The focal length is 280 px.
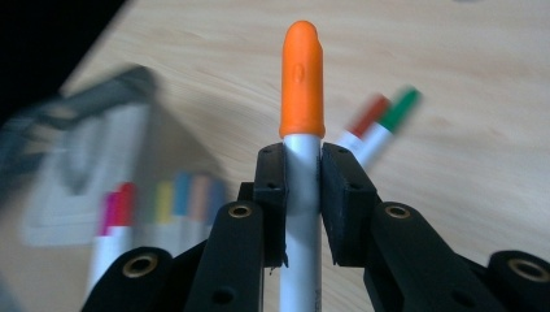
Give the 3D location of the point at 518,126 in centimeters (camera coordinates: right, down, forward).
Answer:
(18.7, -2.2, 21.4)

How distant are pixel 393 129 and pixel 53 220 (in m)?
0.412

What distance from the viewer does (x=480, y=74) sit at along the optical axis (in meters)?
0.241

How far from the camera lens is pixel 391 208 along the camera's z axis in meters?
0.073

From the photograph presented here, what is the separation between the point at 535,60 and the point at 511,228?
14.3cm

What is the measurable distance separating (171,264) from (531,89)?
0.288 m

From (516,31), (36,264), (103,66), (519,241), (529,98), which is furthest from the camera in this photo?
(103,66)

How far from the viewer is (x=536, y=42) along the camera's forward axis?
0.236 metres

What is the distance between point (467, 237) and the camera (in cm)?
19.7

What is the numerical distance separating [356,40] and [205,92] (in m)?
0.190

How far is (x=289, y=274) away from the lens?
0.092m

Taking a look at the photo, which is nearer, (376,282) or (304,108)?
(376,282)

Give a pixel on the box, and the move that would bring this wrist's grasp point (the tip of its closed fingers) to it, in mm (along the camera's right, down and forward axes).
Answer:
(79,117), offset (-179, -40, 133)

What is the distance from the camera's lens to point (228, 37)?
0.390 m

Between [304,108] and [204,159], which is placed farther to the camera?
[204,159]

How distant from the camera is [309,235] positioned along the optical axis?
9.4 cm

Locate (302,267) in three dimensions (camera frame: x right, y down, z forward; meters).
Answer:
(0.009, 0.036, 0.092)

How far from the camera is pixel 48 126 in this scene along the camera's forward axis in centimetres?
24.6
